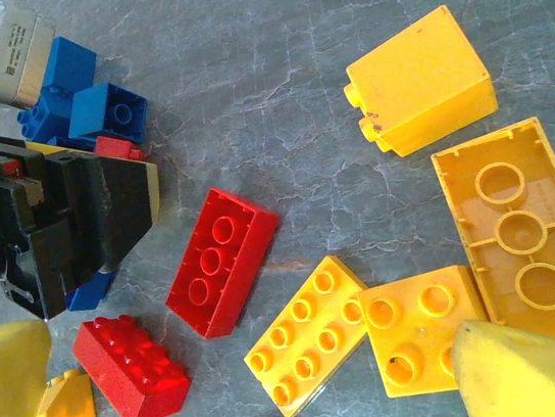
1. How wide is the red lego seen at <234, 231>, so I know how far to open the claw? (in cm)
3.6
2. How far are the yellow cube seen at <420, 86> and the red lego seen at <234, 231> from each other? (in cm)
9.7
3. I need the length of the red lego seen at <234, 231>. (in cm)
6.5
